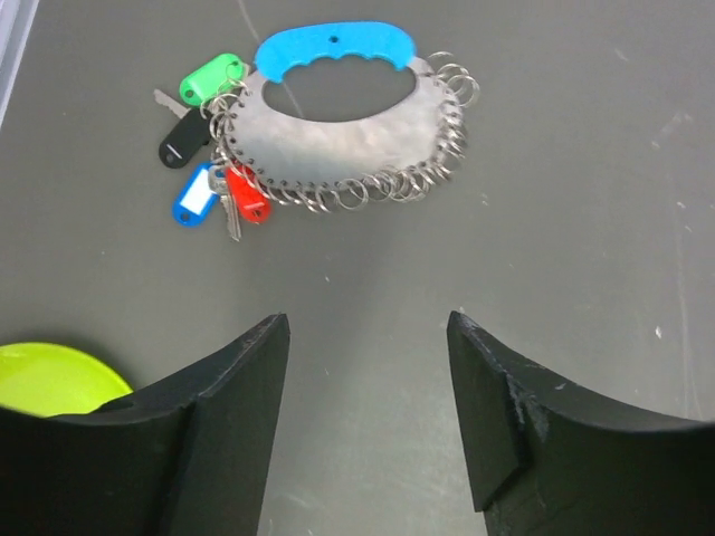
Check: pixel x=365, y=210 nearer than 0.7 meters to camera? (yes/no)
yes

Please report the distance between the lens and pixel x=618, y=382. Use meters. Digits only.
0.348

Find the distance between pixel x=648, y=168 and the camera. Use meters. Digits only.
0.352

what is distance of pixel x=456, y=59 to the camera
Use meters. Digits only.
0.333

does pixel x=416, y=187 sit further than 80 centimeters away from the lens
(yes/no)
no

